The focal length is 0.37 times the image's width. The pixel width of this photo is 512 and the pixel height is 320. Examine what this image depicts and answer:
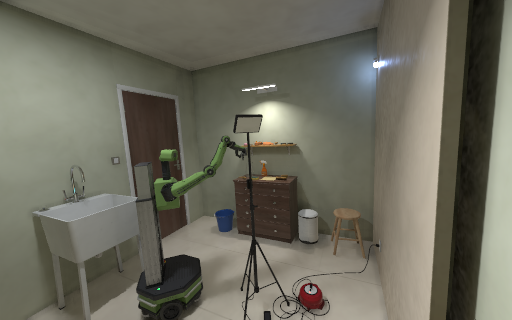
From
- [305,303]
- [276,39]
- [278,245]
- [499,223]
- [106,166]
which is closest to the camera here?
[499,223]

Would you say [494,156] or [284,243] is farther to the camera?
[284,243]

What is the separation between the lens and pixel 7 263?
1.56 metres

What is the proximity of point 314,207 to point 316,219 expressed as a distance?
0.869 ft

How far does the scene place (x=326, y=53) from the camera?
2.45m

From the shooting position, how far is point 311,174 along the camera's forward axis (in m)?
2.72

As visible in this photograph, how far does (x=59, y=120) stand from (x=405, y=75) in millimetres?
2683

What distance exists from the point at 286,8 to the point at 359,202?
7.413 ft

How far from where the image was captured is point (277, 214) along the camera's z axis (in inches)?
100.95

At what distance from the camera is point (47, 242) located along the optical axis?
1761mm

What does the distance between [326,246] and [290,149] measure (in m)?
1.31

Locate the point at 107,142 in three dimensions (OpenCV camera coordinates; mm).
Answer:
(-1616, -190, 2190)

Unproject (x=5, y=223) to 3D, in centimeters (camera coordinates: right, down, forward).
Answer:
(-192.4, 48.8, 154.6)

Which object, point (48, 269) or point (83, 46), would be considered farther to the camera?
point (83, 46)

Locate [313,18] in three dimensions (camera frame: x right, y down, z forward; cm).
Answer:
(56.4, -138.7, 197.2)

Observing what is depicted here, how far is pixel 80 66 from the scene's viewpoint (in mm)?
1968

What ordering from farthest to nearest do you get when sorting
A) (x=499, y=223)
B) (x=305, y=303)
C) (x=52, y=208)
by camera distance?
1. (x=52, y=208)
2. (x=305, y=303)
3. (x=499, y=223)

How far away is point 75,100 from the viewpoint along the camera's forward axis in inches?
76.14

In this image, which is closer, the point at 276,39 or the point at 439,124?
the point at 439,124

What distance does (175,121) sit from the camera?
3.04 metres

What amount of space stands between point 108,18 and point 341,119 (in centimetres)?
258.3

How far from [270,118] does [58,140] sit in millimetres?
2287

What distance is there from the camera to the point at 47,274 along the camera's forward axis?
1.76 metres
